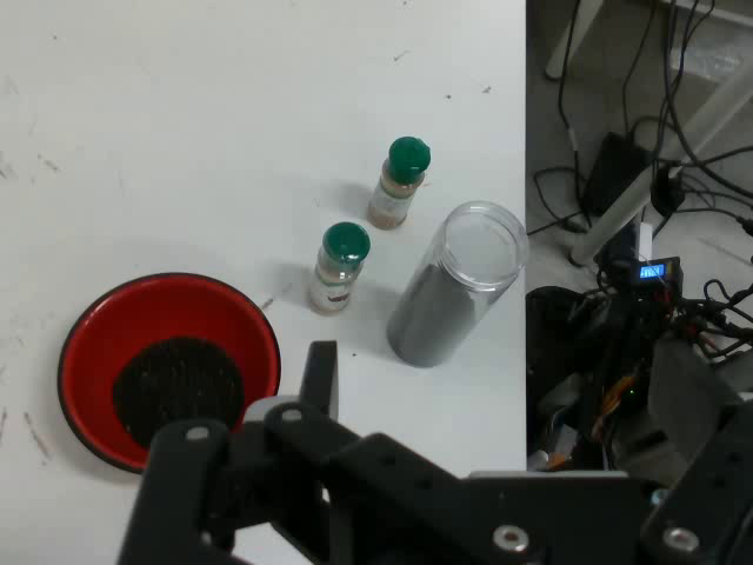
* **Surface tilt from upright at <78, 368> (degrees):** 27°
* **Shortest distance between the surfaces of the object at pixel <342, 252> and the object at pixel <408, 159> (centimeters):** 6.9 cm
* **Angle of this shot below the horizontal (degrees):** 63°
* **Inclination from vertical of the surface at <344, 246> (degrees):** 88°
